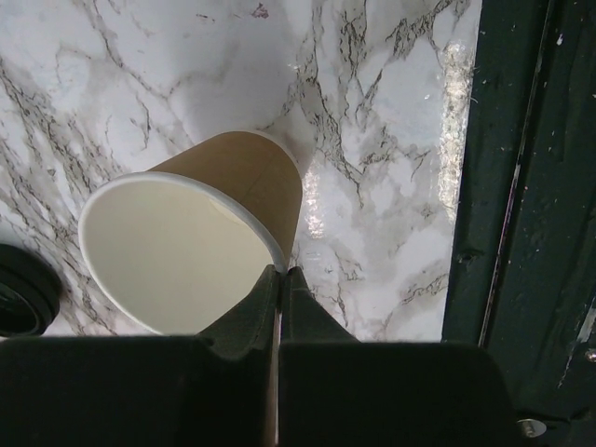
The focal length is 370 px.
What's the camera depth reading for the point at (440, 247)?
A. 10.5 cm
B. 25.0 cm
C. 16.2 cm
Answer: B
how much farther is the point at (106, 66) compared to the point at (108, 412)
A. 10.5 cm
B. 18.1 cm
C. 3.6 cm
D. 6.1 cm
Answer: B
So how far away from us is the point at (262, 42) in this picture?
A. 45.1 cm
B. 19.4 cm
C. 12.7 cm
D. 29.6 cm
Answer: B
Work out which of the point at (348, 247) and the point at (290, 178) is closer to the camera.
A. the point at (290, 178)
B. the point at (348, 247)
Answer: A
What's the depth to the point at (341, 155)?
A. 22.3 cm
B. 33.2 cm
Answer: A
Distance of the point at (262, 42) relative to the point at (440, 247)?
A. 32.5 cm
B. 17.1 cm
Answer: B
